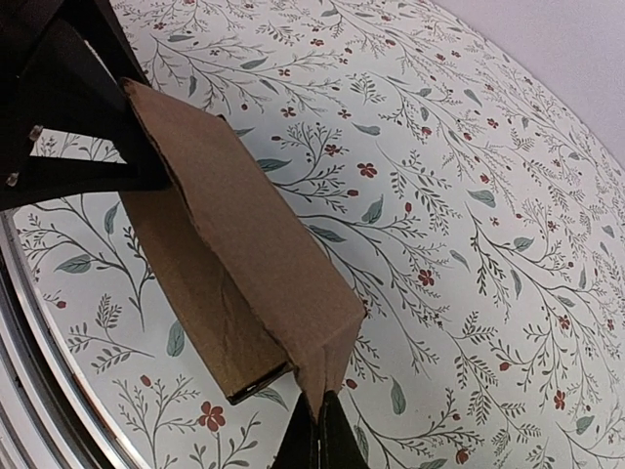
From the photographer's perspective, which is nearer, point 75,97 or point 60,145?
point 75,97

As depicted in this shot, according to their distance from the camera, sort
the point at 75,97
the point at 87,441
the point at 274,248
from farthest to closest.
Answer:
the point at 87,441
the point at 274,248
the point at 75,97

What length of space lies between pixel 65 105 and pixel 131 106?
2.9 centimetres

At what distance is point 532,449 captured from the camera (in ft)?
0.643

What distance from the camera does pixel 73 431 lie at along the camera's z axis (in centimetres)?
16.0

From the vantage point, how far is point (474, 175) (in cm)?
30.6

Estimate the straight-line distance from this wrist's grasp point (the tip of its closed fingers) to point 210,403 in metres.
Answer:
0.128

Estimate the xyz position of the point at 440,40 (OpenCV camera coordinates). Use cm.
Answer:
(19.3, -29.2, 42.4)

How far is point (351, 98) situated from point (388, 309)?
214mm

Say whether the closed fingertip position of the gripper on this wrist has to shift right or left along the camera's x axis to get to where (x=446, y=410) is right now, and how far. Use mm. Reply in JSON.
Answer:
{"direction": "right", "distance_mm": 96}

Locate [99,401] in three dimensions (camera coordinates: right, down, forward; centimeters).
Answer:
(-14.4, 11.3, 17.1)

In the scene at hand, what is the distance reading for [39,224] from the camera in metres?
0.213

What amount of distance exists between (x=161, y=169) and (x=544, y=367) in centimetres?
32.0

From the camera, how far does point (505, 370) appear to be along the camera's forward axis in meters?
0.224

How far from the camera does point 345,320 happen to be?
93mm

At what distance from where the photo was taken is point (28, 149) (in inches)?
3.02

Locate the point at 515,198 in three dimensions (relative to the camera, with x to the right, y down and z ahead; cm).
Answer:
(21.1, -3.5, 30.4)

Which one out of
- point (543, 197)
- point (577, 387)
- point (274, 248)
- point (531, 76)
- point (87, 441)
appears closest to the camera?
point (274, 248)

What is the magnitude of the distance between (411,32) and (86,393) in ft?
1.838

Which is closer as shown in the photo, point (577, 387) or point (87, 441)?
point (87, 441)

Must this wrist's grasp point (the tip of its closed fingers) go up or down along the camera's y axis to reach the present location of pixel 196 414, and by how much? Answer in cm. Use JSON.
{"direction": "down", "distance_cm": 6.3}

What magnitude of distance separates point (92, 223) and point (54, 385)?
129 mm

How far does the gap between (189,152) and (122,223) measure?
0.172m

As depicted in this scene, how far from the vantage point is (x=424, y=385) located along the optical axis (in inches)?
8.37

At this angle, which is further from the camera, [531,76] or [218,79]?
[531,76]

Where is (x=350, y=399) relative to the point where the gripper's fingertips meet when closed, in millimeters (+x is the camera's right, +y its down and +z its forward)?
(23, 58, 109)

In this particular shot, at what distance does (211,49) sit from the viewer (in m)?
0.331
